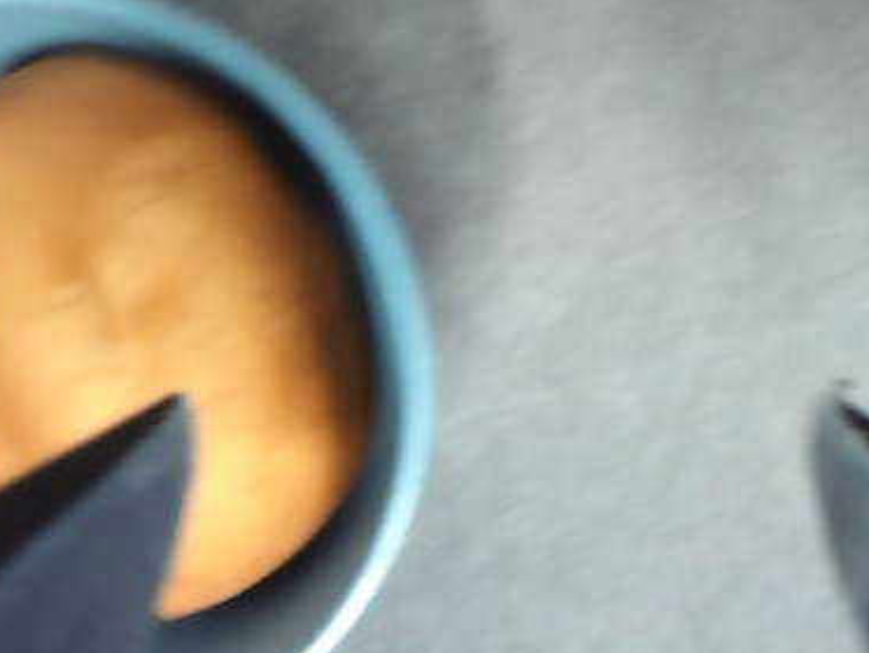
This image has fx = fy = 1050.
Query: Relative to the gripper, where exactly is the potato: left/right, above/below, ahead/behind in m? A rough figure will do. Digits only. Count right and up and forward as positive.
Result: -0.06, 0.00, 0.02
